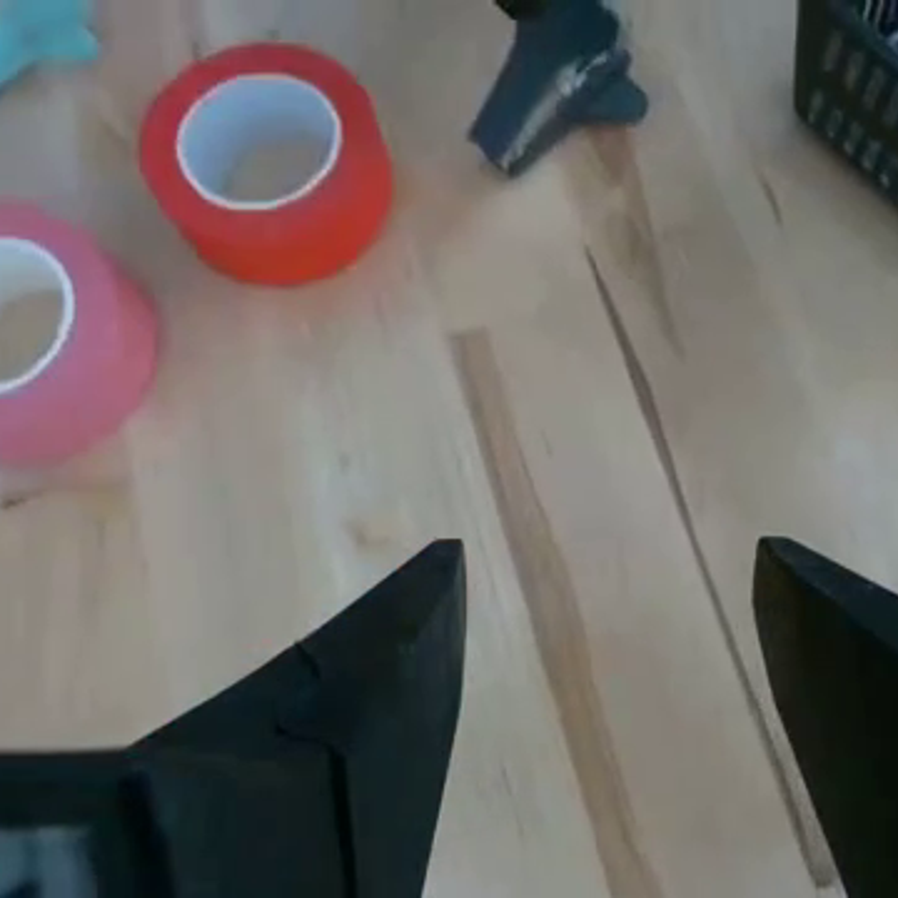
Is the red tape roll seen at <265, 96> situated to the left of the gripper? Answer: Yes
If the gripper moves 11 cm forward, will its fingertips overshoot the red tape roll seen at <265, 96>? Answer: No
